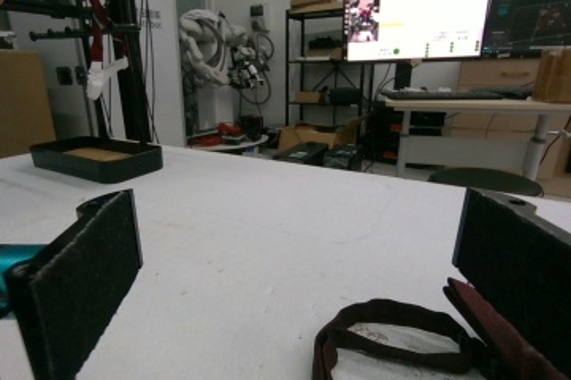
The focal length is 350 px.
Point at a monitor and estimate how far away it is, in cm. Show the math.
Position in the image: (414, 27)
Edge pixels: (344, 30), (482, 30)
Span in pixels = 482 - 344 = 138 px
Actual span ≈ 58.2 cm
Depth = focal length × actual span / span in pixels = 350 × 58.2 / 138 = 147.6 cm
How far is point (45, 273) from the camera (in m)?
0.05
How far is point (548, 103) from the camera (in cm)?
120.8
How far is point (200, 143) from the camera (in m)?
3.00
